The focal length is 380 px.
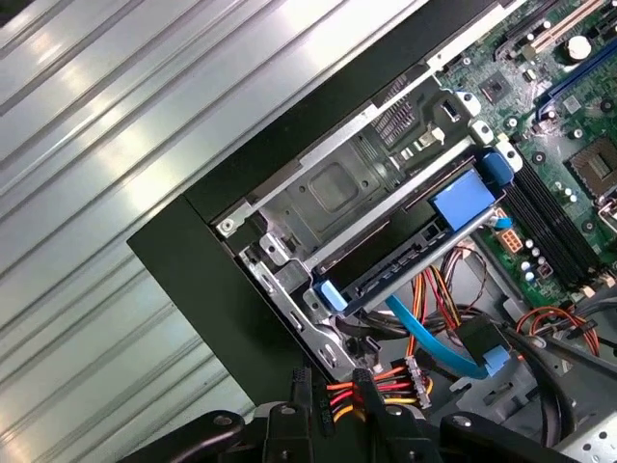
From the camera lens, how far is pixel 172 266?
17.9 cm

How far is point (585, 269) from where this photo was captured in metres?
0.332

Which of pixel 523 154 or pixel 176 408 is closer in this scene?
pixel 523 154

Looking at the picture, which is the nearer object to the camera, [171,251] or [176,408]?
[171,251]

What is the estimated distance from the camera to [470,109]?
0.190m

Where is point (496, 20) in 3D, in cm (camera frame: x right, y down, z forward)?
(9.1, -10.4, 18.2)

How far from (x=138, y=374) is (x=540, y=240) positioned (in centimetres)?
38.7

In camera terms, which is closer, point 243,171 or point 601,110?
point 243,171

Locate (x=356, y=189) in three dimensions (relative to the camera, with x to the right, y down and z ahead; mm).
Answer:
(44, -43, 350)

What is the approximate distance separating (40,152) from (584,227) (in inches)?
19.67

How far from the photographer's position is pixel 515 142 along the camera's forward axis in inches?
12.52

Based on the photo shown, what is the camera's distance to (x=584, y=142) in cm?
33.4

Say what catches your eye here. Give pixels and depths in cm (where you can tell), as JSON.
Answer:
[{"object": "disk", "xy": [406, 257], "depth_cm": 19.9}, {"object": "blue flat cable", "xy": [423, 337]}]

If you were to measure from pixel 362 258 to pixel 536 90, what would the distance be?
0.259 m

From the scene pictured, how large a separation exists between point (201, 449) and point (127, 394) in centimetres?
32.2

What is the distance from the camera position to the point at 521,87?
0.332m

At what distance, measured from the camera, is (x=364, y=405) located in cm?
11.8

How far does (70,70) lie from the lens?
1.132 feet
